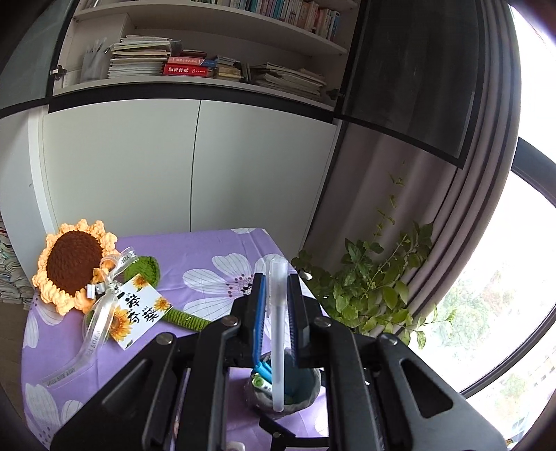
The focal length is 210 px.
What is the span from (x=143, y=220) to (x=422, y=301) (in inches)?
38.08

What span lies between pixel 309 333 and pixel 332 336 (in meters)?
0.01

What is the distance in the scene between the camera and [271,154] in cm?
70.3

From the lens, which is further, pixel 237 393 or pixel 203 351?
pixel 237 393

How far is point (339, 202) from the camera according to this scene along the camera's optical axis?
897 mm

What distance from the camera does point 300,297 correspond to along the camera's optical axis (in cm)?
9.9

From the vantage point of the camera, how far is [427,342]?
2.748ft

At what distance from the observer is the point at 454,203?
0.48 metres

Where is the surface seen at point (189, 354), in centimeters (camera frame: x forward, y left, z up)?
(6.5, 3.4, -4.9)

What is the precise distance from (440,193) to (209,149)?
726mm

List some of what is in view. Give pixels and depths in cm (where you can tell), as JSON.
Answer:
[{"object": "grey pen holder", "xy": [306, 388], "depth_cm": 17.4}, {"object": "purple flowered tablecloth", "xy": [208, 250], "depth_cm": 44.9}, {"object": "card", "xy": [138, 308], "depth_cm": 25.0}, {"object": "leafy plant", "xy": [375, 295], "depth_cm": 64.0}, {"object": "translucent white pen", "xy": [278, 329], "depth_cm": 12.0}, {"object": "crochet sunflower", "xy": [72, 263]}]

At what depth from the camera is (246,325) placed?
7.9 centimetres

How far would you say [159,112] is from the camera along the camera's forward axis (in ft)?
1.49

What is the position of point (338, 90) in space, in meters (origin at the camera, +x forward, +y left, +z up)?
(0.689, -0.231, 0.532)

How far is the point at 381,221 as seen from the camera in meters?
0.71

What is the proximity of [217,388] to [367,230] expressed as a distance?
80.9 cm

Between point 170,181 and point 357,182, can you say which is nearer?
point 170,181

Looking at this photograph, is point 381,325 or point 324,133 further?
point 324,133
